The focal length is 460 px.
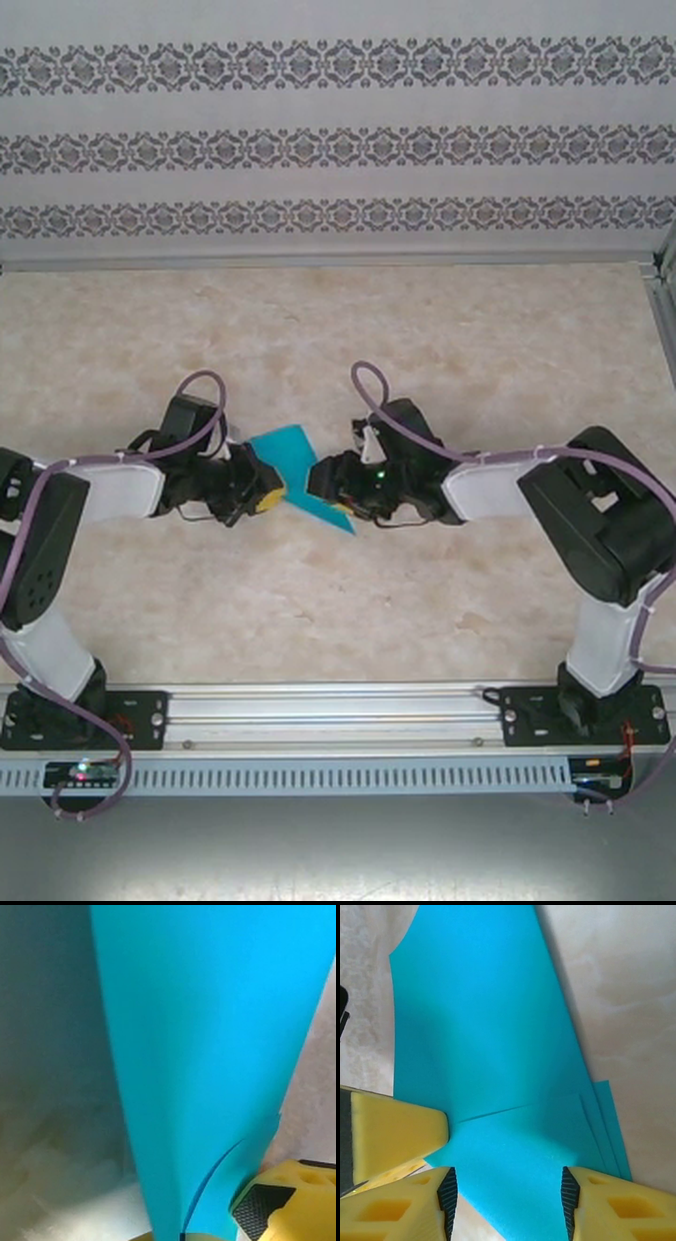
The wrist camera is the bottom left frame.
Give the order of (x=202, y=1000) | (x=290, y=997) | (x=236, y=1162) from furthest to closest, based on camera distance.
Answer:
(x=236, y=1162)
(x=290, y=997)
(x=202, y=1000)

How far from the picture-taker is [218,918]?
0.08 metres

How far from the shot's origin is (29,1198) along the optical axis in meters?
0.08

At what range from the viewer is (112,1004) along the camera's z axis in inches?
2.89

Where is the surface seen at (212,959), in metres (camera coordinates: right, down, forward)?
(0.008, -0.021, 0.084)

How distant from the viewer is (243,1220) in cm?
14.8

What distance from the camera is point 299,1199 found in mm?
150

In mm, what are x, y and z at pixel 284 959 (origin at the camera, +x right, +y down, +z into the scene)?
(27, -26, 104)

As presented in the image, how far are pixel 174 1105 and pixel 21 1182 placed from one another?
34mm

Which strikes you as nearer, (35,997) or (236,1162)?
(35,997)

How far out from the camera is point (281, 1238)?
15.2 cm

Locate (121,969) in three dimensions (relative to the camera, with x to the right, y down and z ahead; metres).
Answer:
(-0.007, -0.016, 0.071)

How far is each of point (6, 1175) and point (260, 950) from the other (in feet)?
0.21

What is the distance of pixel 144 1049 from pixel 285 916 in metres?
0.04

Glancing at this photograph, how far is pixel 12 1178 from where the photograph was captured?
7.8 cm

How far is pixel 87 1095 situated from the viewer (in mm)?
83

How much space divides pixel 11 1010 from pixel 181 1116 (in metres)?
0.05

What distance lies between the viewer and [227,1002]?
0.309 ft

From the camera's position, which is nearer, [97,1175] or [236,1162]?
[97,1175]

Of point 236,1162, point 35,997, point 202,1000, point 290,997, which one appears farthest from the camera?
point 236,1162

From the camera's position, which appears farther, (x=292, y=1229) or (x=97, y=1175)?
(x=292, y=1229)

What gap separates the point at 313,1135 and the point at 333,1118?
17 mm

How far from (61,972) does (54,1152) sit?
3.3 cm
